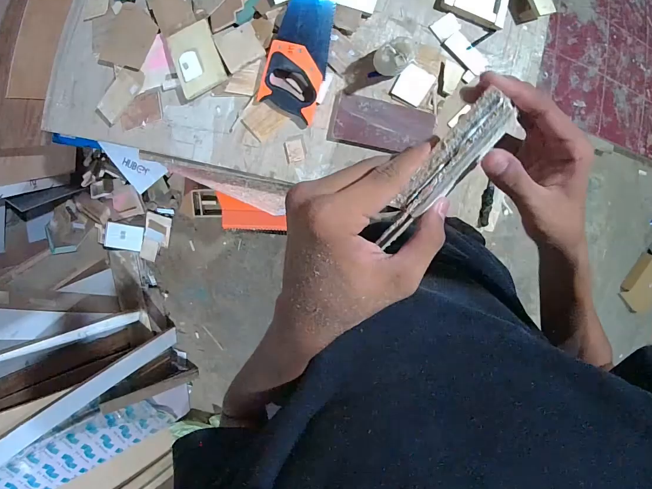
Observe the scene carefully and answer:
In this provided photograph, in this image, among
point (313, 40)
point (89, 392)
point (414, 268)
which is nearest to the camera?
point (414, 268)

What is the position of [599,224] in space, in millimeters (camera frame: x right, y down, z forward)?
(1395, -92, 1469)

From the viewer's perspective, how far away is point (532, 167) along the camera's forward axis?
0.251 m

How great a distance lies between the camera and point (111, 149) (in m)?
1.220

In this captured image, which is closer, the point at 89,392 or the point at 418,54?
the point at 418,54

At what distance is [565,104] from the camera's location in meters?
1.218

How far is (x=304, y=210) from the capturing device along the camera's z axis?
0.192m

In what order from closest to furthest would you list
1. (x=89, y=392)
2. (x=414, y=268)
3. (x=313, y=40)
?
(x=414, y=268) → (x=313, y=40) → (x=89, y=392)

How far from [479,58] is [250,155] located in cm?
51.3

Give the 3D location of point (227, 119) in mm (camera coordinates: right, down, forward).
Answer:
(-202, -246, 676)

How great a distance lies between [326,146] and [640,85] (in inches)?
67.63

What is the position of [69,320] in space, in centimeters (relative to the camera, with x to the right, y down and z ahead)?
(-111.6, 33.1, 124.9)

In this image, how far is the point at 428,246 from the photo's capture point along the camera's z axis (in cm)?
21.7

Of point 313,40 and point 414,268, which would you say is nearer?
point 414,268

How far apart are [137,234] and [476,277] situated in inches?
58.04

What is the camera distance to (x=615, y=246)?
1504 mm

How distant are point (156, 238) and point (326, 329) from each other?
1.470 metres

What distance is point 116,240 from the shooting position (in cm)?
141.5

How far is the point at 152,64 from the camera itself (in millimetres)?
637

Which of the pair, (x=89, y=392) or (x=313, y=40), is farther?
(x=89, y=392)

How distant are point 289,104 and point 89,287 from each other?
4.280ft

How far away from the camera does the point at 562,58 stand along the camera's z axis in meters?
1.142

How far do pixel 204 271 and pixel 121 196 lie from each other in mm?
501
